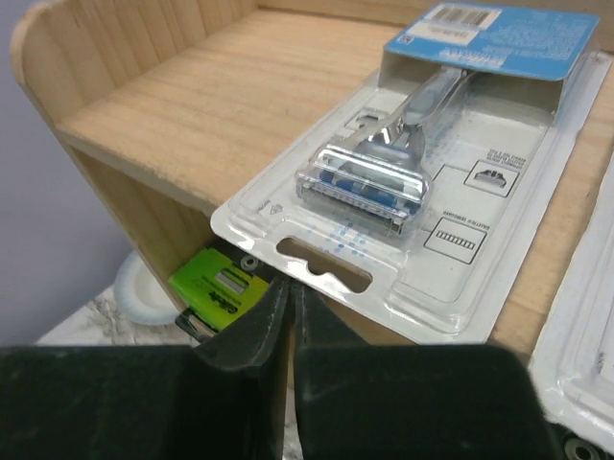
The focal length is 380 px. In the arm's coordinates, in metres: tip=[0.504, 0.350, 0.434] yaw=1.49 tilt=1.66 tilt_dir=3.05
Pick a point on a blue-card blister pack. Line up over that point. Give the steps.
Blue-card blister pack: at (418, 186)
Going straight down, the gripper lands at: (294, 281)
Error right in the image ≈ 0.046 m
Error up in the image ≈ 0.009 m
Image right, in the arm's axes = (cos(yaw), sin(yaw)) = (cos(1.49), sin(1.49)) = (0.081, 0.997)
Image up, in the arm's axes = (-sin(yaw), cos(yaw)) = (-0.997, 0.081)
Move = error right * image right + error up * image up = 0.046 * (0.081, 0.997) + 0.009 * (-0.997, 0.081) = (-0.005, 0.047) m
Goal = tip + move = (0.504, 0.350) + (-0.005, 0.047) = (0.499, 0.397) m
Distance to move = sqrt((-0.005)^2 + 0.047^2) = 0.047 m
Lined up already (within 0.02 m)? 0.047 >= 0.02, so no
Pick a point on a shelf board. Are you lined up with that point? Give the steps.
Shelf board: at (193, 128)
Going straight down, the gripper lands at: (294, 281)
Error right in the image ≈ -0.052 m
Error up in the image ≈ 0.084 m
Image right, in the arm's axes = (cos(yaw), sin(yaw)) = (cos(1.49), sin(1.49)) = (0.081, 0.997)
Image up, in the arm's axes = (-sin(yaw), cos(yaw)) = (-0.997, 0.081)
Move = error right * image right + error up * image up = -0.052 * (0.081, 0.997) + 0.084 * (-0.997, 0.081) = (-0.088, -0.045) m
Goal = tip + move = (0.504, 0.350) + (-0.088, -0.045) = (0.416, 0.305) m
Distance to move = sqrt((-0.088)^2 + (-0.045)^2) = 0.099 m
Lined up (within 0.02 m)? 0.099 >= 0.02, so no
